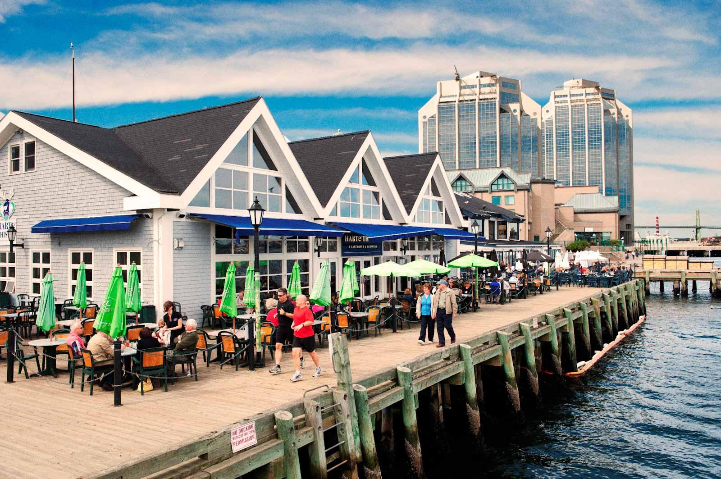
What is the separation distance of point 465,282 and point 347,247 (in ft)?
17.7

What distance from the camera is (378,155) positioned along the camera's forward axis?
26859 mm

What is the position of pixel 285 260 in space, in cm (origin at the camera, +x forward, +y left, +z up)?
(2145, 284, -79)

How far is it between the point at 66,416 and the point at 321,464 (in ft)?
13.5

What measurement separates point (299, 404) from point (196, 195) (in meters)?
11.5

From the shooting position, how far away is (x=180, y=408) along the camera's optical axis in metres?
9.22

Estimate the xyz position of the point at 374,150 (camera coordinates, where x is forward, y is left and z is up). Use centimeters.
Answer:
(2686, -65, 423)

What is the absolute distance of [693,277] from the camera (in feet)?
165

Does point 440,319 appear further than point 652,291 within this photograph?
No

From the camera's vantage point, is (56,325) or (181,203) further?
(181,203)

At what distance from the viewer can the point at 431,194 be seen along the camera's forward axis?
3291 cm

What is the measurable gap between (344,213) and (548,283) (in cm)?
1407

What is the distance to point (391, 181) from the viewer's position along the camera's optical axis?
27.8 metres

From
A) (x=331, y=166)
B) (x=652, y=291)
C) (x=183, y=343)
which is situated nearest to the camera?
(x=183, y=343)

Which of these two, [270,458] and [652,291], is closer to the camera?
[270,458]

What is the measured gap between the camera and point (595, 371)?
2083 centimetres

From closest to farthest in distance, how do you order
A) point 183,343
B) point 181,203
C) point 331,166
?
point 183,343 < point 181,203 < point 331,166

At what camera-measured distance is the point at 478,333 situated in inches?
671

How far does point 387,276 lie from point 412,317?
30.4ft

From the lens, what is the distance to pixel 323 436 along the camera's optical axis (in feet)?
29.8

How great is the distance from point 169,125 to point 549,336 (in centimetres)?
1615

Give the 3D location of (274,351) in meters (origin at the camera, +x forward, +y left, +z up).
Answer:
(13.93, 2.12, -2.77)

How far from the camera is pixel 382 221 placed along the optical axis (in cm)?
2823
